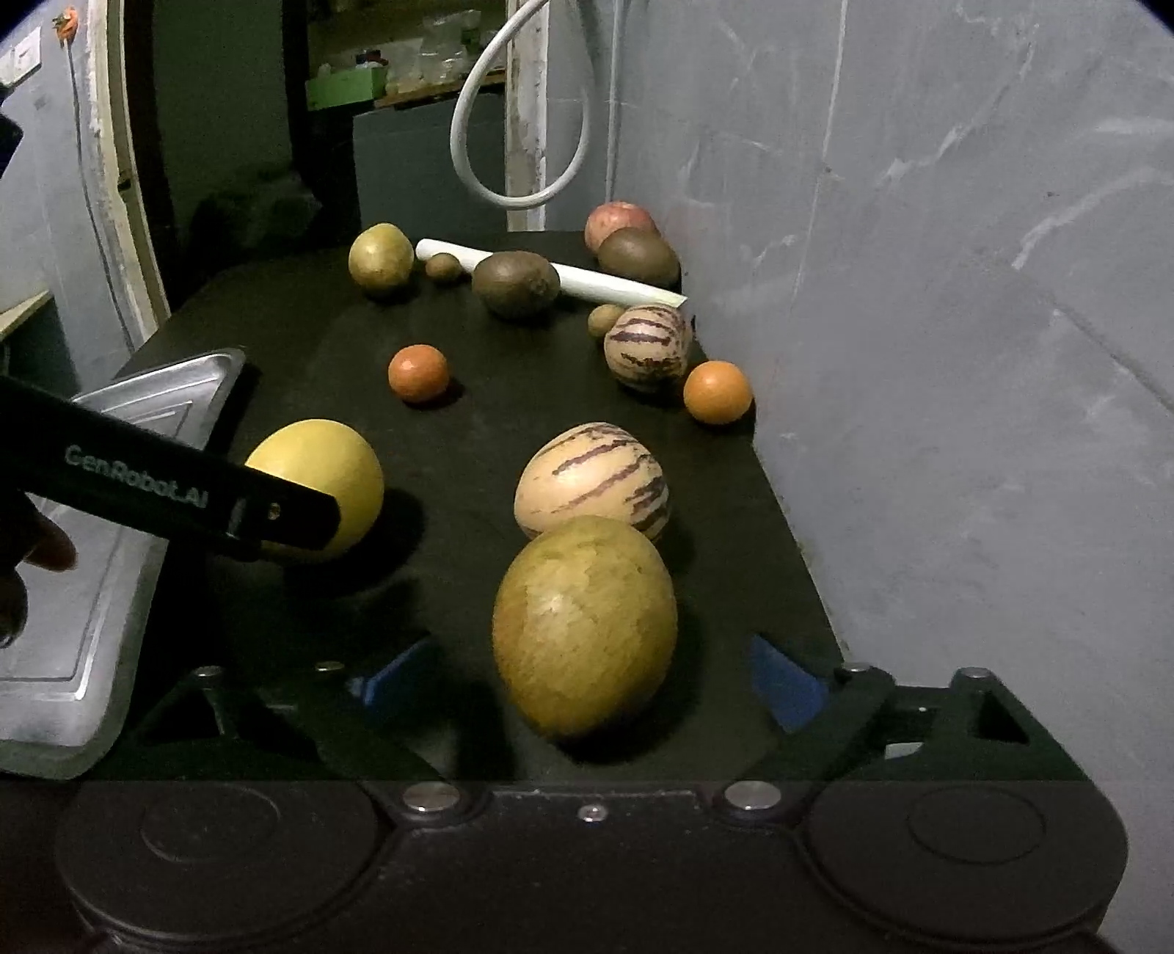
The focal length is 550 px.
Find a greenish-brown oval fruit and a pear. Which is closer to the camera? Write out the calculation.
Greenish-brown oval fruit: at (584, 624), depth ≈ 14.0 cm
Pear: at (380, 257), depth ≈ 36.5 cm
Comparison: 14.0 < 36.5
Closer: greenish-brown oval fruit
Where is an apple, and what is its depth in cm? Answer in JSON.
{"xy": [617, 224], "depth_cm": 41.7}
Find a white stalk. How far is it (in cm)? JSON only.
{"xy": [588, 283], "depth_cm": 37.1}
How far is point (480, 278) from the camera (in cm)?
34.7
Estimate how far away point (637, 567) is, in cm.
15.1
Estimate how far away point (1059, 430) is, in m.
0.093
